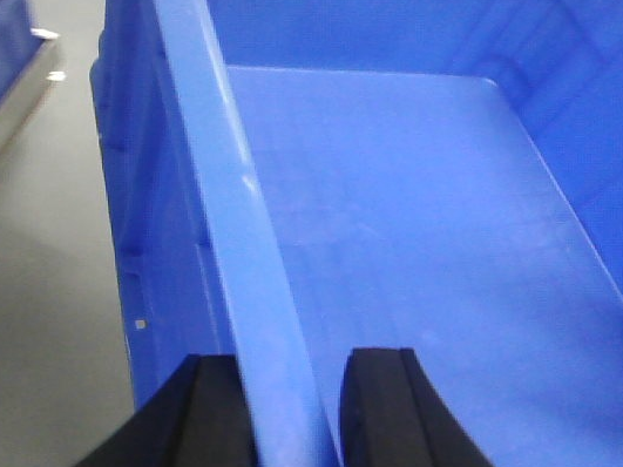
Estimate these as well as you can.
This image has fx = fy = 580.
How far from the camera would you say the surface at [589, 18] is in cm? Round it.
41 centimetres
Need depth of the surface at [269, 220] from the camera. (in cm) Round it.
12 centimetres
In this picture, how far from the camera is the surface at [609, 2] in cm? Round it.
41 centimetres
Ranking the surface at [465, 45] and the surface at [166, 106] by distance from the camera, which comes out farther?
the surface at [465, 45]
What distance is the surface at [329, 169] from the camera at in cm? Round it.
35 centimetres
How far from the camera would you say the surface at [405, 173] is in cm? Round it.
36 centimetres
